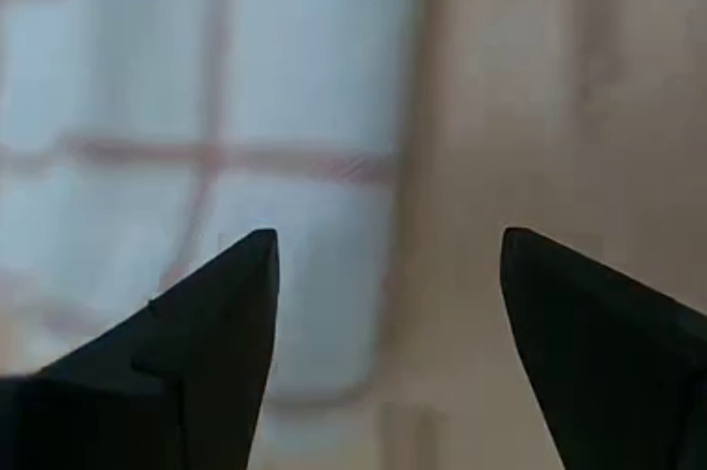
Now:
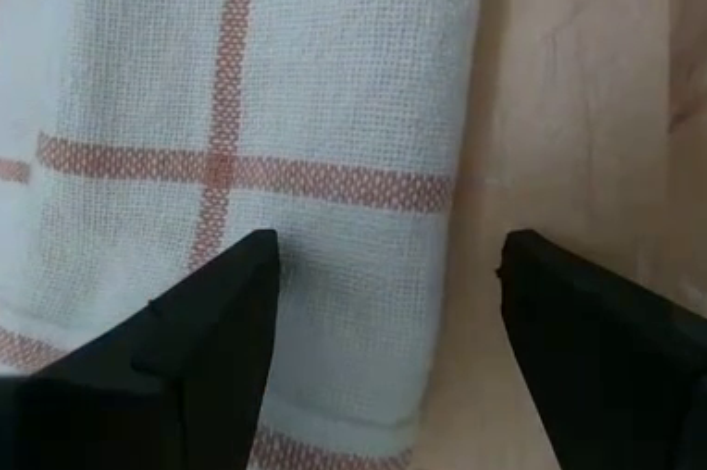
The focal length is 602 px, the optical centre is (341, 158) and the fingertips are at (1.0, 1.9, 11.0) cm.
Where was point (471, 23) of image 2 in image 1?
[406, 32]
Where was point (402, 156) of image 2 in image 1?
[360, 139]
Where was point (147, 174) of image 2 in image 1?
[148, 162]
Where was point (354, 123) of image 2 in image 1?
[320, 113]
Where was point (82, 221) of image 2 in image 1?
[95, 205]
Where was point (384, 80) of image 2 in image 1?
[343, 76]
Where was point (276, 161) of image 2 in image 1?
[257, 148]
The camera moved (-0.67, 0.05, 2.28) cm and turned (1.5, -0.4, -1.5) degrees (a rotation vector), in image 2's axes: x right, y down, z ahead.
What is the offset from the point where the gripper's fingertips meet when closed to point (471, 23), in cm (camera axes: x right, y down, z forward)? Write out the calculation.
Match in image 1: (406, 32)
Lens distortion: small
With the camera's turn undone = (406, 32) rotated by (-1.5, 0.4, 1.5) degrees = (413, 50)
Shift in x = 413 − 471 = -58 px
Pixels from centre = 413 − 341 = 72 px
Depth = (focal length × move right − pixels from centre × move ahead) / shift = (602 × (-0.67) − 72 × 2.28) / (-58) = (-403.34 − 164.16) / (-58) = -567.5 / (-58) = 9.8 cm
Right of the camera = (x − centre x) × depth / focal length = (471 − 341) × 9.8 / 602 = 2.1 cm
Down from the camera = (y − centre y) × depth / focal length = (23 − 158) × 9.8 / 602 = -2.2 cm
From the fingertips = (right, down, depth) − fingertips = (2.1, -2.2, 9.8) − (1.0, 1.9, 11.0) = (1.1, -4.1, -1.2) cm
Between the fingers? no
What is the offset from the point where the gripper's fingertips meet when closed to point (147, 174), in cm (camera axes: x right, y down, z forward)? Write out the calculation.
Match in image 1: (148, 162)
Lens distortion: small
With the camera's turn undone = (148, 162) rotated by (-1.5, 0.4, 1.5) degrees = (152, 173)
Shift in x = 152 − 147 = 5 px, too small to triangulate
Depth ≈ 12.6 cm
Right of the camera = (x − centre x) × depth / focal length = (147 − 341) × 12.6 / 602 = -4.1 cm
Down from the camera = (y − centre y) × depth / focal length = (174 − 158) × 12.6 / 602 = 0.3 cm
From the fingertips = (right, down, depth) − fingertips = (-4.1, 0.3, 12.6) − (1.0, 1.9, 11.0) = (-5.1, -1.6, 1.6) cm
Between the fingers? no
